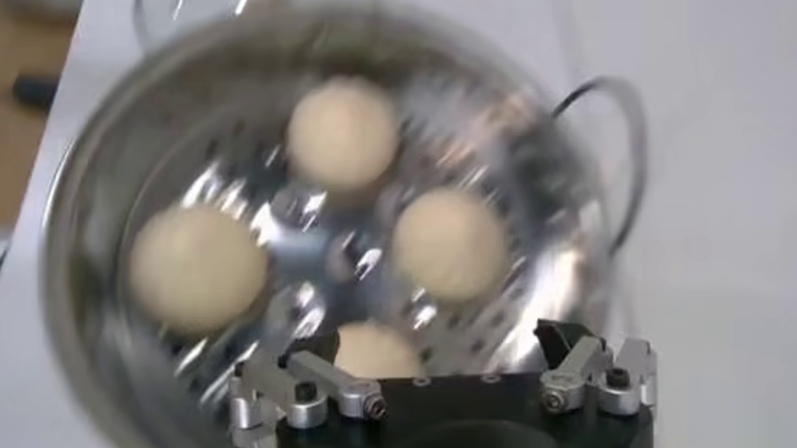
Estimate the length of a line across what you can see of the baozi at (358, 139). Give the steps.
True span ~ 7.1 cm
Edges: (292, 113), (394, 154)
Apparent span = sqrt((394 - 292)**2 + (154 - 113)**2) = 110 px
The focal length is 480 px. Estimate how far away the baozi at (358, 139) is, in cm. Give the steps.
Distance = focal length * true span / apparent span = 480 * 7.1 / 110 = 31.0 cm
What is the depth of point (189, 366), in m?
0.273
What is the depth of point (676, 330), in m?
0.510
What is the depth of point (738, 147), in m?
0.617
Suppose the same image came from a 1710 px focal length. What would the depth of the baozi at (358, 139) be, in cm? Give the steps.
Distance = focal length * true span / apparent span = 1710 * 7.1 / 110 = 110.4 cm
